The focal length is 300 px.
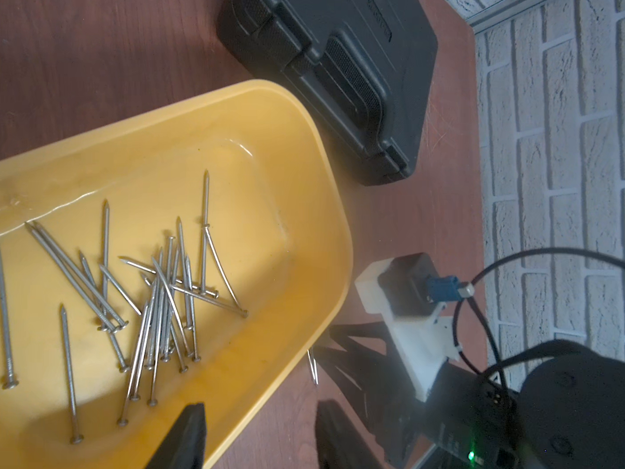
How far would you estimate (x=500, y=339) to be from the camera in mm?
748

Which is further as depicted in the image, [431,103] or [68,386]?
[431,103]

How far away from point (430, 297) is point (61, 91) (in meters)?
0.268

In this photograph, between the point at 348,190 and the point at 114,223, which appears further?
the point at 348,190

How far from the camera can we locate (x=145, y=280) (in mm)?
185

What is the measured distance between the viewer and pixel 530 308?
2.326 ft

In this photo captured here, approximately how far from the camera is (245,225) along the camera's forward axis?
0.249 m

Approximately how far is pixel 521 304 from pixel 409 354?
2.014ft

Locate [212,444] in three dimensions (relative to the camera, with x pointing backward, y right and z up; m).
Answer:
(-0.153, -0.055, -0.107)

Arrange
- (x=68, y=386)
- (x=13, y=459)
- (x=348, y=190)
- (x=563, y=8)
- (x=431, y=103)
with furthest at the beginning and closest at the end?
(x=563, y=8) → (x=431, y=103) → (x=348, y=190) → (x=68, y=386) → (x=13, y=459)

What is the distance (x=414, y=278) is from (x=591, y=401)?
0.311ft

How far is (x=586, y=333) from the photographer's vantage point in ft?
2.155

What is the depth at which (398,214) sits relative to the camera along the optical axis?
451 mm

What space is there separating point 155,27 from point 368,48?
176mm

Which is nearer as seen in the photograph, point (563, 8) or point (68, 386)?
point (68, 386)

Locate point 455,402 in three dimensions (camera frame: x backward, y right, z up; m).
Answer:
(-0.234, 0.101, -0.115)

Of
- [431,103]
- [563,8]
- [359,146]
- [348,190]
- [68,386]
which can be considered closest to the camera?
[68,386]

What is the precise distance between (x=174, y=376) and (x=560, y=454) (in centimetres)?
21.7

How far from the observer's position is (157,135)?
0.154 metres

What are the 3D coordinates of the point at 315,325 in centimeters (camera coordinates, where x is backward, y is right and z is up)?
(-21.9, 0.0, -6.2)

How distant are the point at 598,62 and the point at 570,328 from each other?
1.499ft

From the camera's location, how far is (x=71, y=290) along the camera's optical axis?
0.154m

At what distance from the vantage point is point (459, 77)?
25.04 inches
